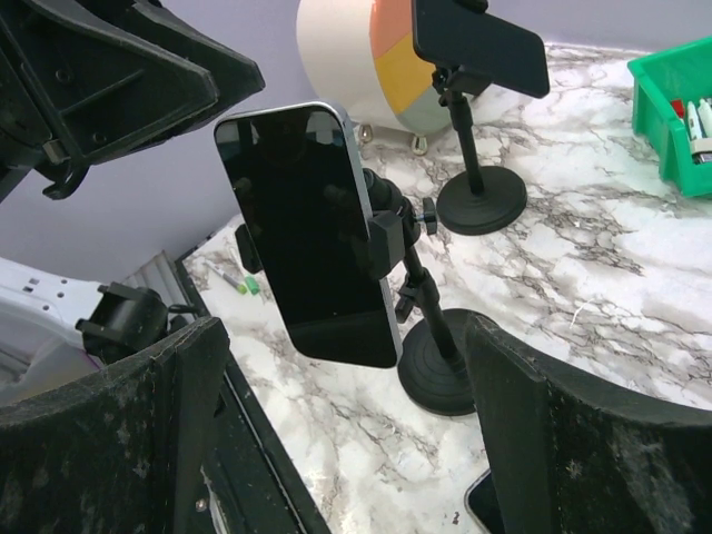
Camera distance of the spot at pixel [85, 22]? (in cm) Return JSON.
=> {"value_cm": 18}
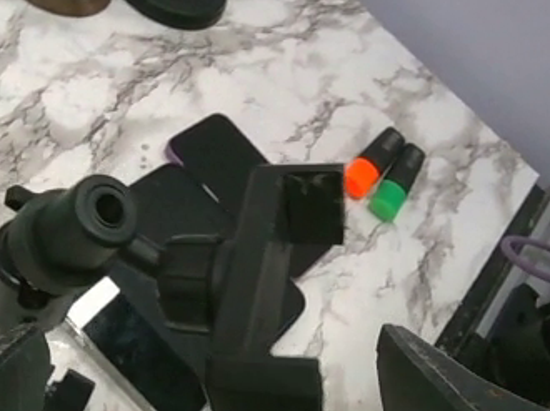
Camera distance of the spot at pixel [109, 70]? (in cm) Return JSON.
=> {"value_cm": 53}
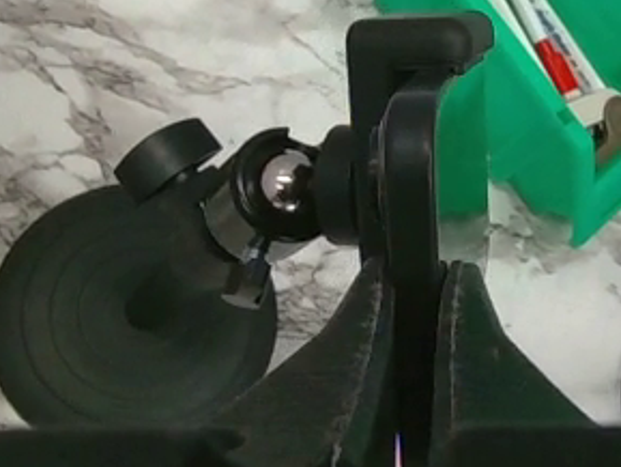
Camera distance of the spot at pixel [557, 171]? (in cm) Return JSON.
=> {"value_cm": 39}
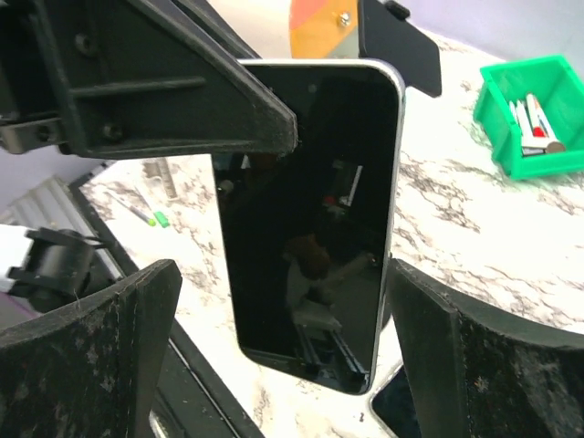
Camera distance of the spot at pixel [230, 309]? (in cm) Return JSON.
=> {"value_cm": 48}
